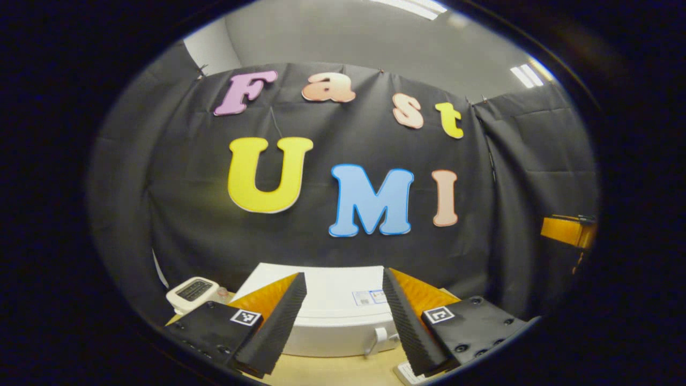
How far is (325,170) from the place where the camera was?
658mm

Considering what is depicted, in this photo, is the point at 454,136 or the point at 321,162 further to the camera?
the point at 454,136

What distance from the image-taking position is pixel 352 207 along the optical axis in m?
0.668

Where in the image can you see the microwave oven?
(335, 316)

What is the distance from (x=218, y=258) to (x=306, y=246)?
38.3cm

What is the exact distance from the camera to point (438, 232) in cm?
73.1

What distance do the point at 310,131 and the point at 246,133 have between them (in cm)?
27.4

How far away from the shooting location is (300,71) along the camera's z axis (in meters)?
0.664

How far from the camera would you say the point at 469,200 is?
77.8 cm

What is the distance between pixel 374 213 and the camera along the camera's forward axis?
26.88 inches

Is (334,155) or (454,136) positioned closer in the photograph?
(334,155)

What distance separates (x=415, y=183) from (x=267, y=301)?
0.760 m

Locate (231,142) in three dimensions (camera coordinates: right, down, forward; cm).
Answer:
(-46.2, -25.5, 57.5)

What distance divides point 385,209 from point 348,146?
0.335 m

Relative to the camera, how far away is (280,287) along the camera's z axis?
112mm

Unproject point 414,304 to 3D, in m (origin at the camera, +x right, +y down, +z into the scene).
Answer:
(0.044, 0.075, 0.077)

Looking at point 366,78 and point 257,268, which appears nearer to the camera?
point 257,268

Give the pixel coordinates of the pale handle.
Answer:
[378,339]

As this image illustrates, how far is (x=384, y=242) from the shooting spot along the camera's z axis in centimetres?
68.6
